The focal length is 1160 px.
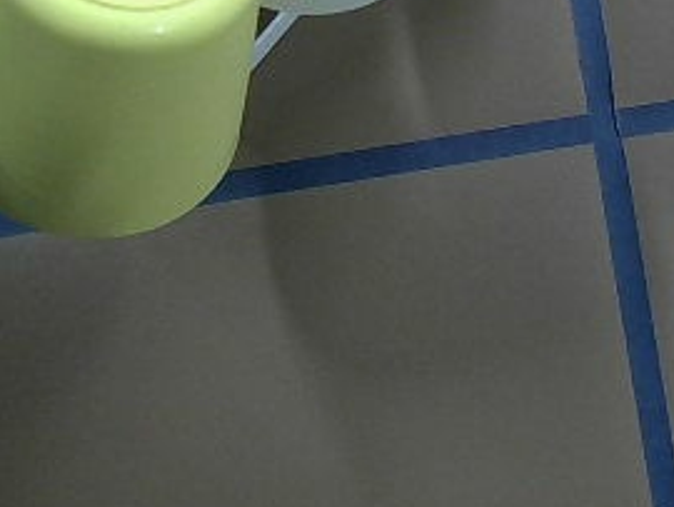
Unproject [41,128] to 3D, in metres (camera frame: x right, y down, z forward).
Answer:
(-0.062, -0.027, 0.259)

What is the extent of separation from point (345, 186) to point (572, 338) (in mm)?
89

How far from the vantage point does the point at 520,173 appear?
37.6 centimetres

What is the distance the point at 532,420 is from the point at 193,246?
0.12 meters

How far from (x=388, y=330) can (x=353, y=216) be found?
0.128 feet

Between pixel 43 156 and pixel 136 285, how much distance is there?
128 mm

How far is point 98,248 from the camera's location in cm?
39.2

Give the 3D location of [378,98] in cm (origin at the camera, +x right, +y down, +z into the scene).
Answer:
(1.3, -5.1, 38.2)

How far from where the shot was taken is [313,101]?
384 millimetres

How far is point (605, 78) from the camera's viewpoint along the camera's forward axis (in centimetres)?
37.3

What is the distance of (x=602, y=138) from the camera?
14.68 inches

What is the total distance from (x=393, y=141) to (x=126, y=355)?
110 millimetres

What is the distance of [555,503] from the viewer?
0.38 metres

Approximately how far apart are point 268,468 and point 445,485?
57 mm

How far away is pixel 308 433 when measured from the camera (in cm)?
38.4

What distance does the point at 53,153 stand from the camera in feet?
0.87

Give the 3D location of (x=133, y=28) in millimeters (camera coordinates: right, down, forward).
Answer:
(-39, -44, 233)

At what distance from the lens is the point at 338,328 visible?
38.3cm
